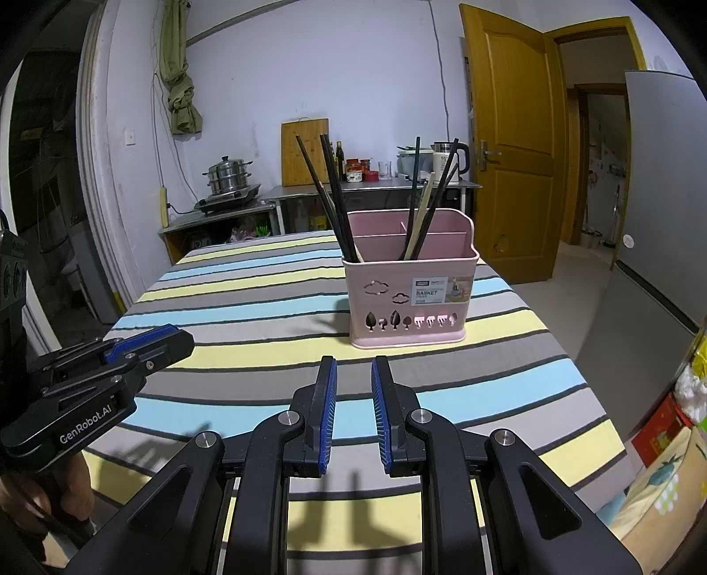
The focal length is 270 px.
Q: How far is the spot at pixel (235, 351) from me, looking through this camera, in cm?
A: 33.4 cm
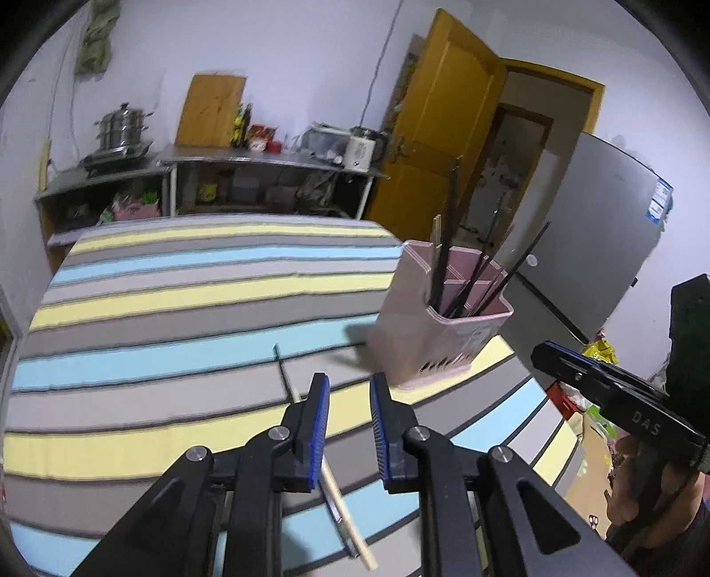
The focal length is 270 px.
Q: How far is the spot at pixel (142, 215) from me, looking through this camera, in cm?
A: 88.0 cm
